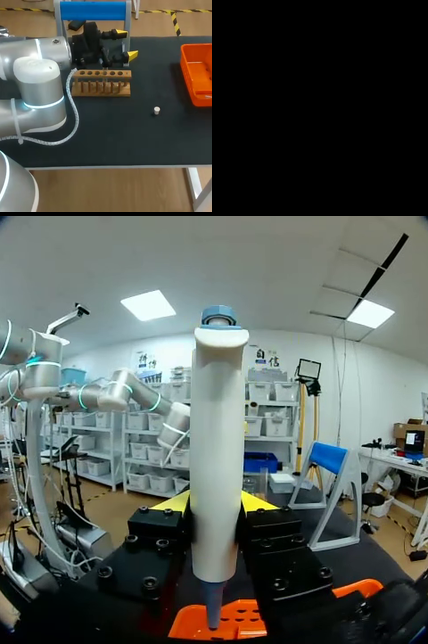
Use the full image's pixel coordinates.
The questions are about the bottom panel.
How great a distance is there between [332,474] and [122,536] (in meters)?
2.91

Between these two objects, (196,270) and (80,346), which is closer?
(196,270)

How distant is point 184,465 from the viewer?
222.9cm

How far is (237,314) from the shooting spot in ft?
7.50

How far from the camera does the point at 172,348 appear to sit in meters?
2.90

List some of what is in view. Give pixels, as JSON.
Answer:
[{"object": "orange bin", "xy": [239, 625]}, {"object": "pipette", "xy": [217, 440]}]

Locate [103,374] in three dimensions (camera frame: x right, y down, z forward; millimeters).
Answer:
(-2186, -1069, 3160)

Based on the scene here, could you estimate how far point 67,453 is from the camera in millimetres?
1341

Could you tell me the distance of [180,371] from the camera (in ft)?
7.60

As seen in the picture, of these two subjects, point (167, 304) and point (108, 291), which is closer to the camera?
point (108, 291)

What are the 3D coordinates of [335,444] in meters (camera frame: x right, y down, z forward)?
(1.853, 0.226, 2.463)

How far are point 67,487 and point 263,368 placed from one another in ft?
9.78

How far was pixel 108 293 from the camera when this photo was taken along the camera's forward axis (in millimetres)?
1604

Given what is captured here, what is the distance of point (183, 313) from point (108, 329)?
1410 mm

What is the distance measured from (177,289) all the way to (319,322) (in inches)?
80.44

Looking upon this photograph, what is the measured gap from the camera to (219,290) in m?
1.76

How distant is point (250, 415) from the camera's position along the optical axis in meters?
2.08

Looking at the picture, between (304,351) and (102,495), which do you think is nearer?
(102,495)
